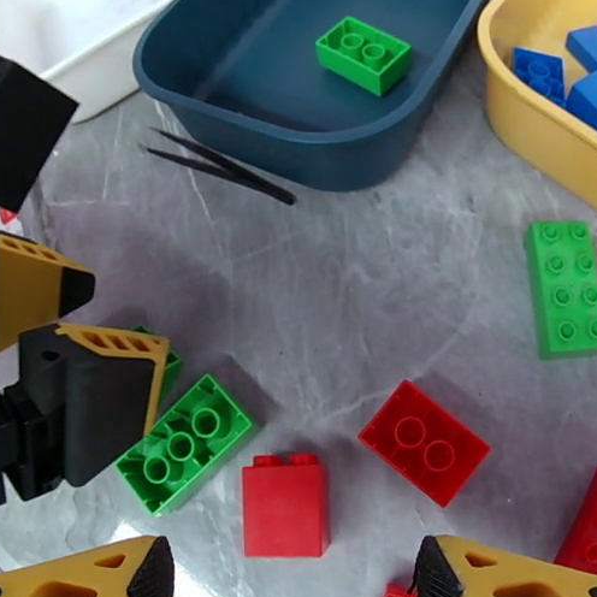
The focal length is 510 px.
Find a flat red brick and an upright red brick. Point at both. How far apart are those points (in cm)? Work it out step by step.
Flat red brick: pixel (424, 441), depth ≈ 20.1 cm
Upright red brick: pixel (284, 502), depth ≈ 19.2 cm
Offset in the image plane ≈ 6.2 cm
Depth offset = 20.1 - 19.2 = 0.9 cm
Total distance = √(offset in the image plane² + depth offset²) = √(6.2² + 0.9²) = 6.3 cm
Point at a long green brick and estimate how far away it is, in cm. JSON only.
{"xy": [565, 285], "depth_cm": 20.8}
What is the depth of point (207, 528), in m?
0.224
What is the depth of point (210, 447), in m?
0.226
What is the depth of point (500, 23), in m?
0.217
